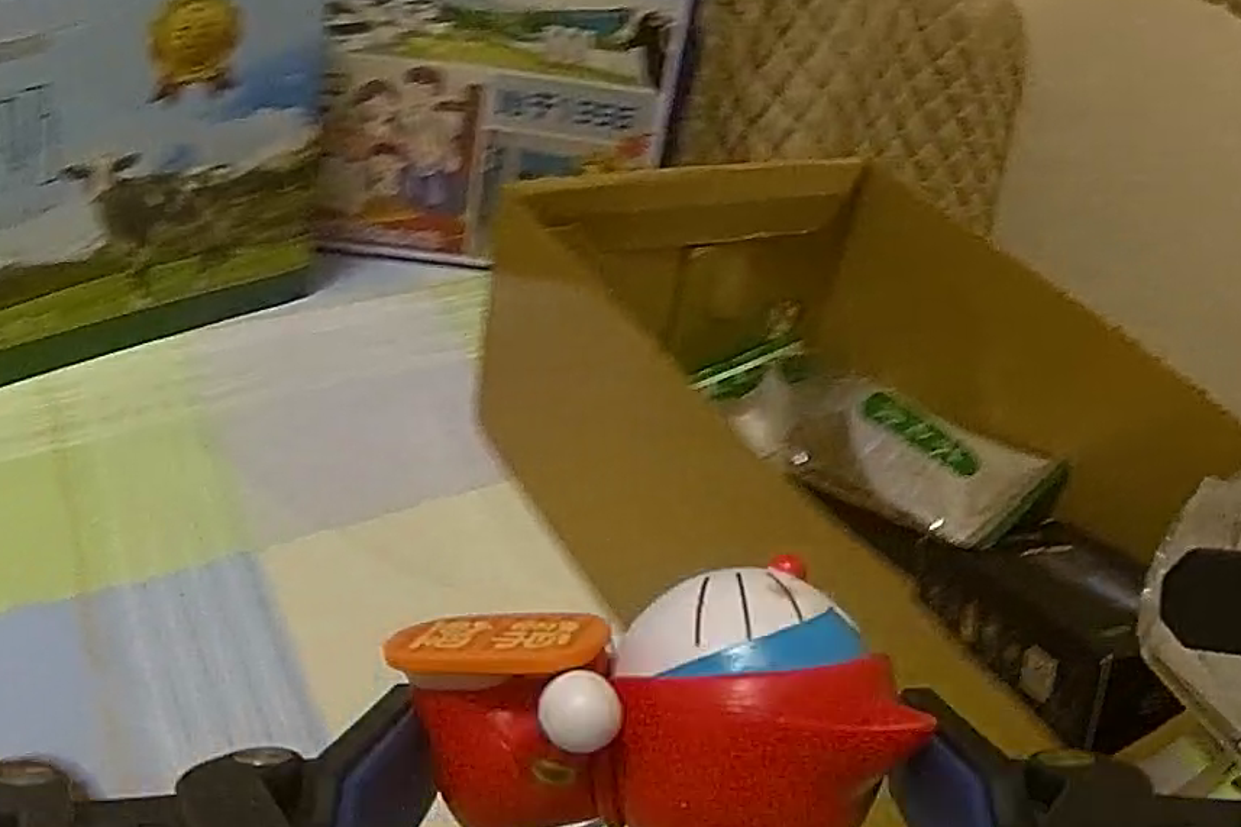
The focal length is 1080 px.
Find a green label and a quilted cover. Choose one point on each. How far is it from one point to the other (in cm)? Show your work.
Green label: at (879, 409), depth ≈ 49.0 cm
Quilted cover: at (830, 42), depth ≈ 76.9 cm
Gap across the image ≈ 28.8 cm
Depth gap = 76.9 - 49.0 = 27.9 cm
Total distance = √(gap across the image² + depth gap²) = √(28.8² + 27.9²) = 40.1 cm
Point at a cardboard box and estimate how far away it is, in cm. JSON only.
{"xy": [49, 148], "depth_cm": 42.0}
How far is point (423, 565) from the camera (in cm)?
44.1
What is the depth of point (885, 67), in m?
0.816
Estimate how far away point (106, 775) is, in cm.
32.5
